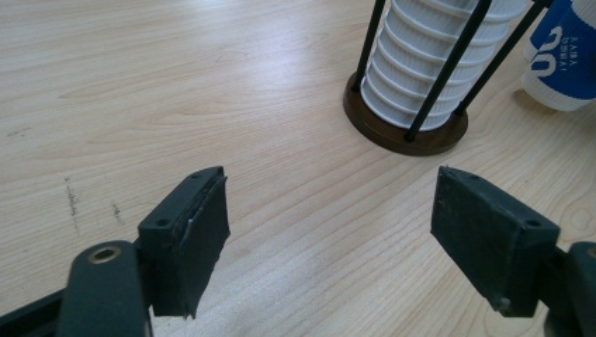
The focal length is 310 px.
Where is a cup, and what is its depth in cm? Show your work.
Position in the image: (560, 75)
Endpoints: (558, 21), (558, 108)
Size in the image = 108 − 21 = 87 px
Real size ≈ 7.2 cm
Depth = focal length × real size ÷ size in the image = 310 × 7.2 ÷ 87 = 25.7 cm
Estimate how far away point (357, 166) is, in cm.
22.2
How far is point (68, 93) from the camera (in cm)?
22.6
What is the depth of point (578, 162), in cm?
25.9
